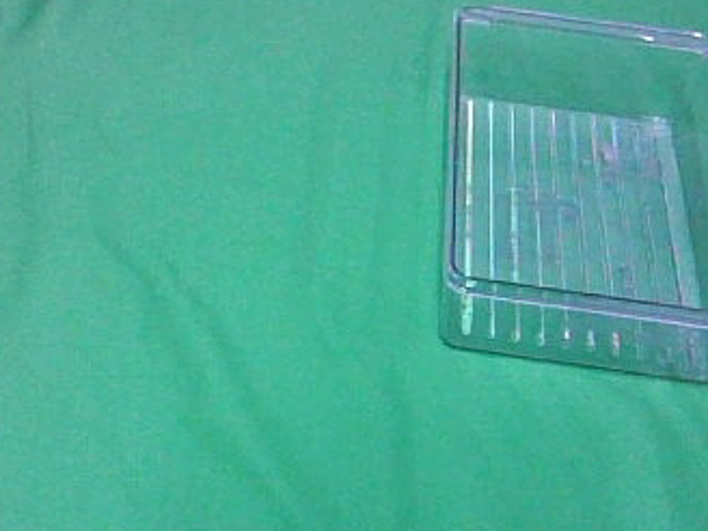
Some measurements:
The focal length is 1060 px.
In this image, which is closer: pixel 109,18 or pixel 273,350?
The closer one is pixel 273,350.
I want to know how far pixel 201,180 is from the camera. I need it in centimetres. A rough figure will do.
Its depth is about 51 cm.
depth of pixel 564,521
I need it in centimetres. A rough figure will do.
That's 41 cm.
